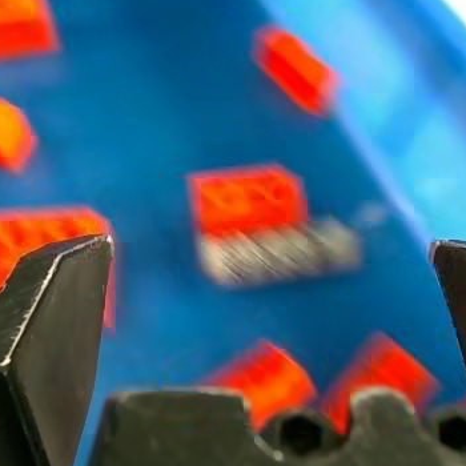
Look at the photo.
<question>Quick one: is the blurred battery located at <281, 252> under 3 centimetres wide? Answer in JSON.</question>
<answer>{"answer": true}</answer>
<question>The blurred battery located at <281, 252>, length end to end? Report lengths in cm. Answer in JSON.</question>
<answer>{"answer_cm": 5.3}</answer>
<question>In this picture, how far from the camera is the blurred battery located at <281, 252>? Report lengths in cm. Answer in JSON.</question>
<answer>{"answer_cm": 17.2}</answer>
